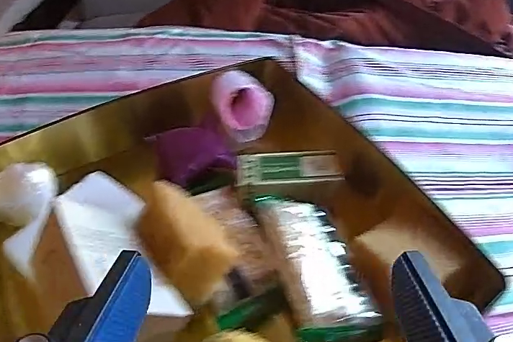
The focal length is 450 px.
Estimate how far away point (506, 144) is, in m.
0.400
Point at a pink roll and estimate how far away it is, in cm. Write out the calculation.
Position in the image: (241, 101)
Edge pixels: (217, 117), (268, 91)
Size in pixels = sqrt((268 - 217)^2 + (117 - 91)^2) = 57 px
Physical size: about 4.3 cm
Depth = focal length * physical size / size in pixels = 450 * 4.3 / 57 = 33.9 cm
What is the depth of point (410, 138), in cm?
39.4
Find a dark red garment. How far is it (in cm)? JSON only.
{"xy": [421, 6], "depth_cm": 60.0}
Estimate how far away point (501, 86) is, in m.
0.481
